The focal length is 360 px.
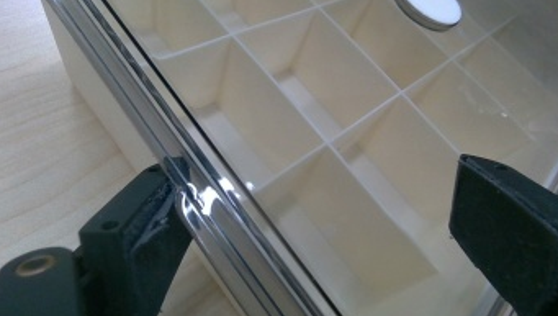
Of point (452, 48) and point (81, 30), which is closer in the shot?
point (81, 30)

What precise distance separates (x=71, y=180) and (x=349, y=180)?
11.7 cm

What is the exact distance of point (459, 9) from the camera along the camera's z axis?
0.169m

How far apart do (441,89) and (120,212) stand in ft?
0.665

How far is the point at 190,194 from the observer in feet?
0.253

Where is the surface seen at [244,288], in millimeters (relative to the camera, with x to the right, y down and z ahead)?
(-7, 26, 72)

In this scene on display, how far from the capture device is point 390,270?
14.8 cm

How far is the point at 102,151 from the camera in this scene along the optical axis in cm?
16.3

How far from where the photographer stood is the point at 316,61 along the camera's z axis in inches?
7.92

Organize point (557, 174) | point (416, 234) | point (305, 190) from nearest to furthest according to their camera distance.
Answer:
point (557, 174) → point (305, 190) → point (416, 234)

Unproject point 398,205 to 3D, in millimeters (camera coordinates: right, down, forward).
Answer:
(67, 26, 196)

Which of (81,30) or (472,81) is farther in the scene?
(472,81)

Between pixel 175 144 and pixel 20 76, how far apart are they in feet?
0.447

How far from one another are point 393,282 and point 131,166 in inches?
4.95

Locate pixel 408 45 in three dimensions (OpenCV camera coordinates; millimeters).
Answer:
(80, -70, 216)

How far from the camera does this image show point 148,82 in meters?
0.084

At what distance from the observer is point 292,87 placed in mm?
215

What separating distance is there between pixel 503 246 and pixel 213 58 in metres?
0.128

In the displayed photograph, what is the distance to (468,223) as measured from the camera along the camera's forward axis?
8.8 cm

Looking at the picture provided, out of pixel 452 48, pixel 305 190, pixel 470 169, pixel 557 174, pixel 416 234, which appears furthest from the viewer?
pixel 452 48

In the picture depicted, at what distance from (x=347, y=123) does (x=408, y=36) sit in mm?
68

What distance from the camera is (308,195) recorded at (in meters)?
0.165

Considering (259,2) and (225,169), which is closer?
(225,169)
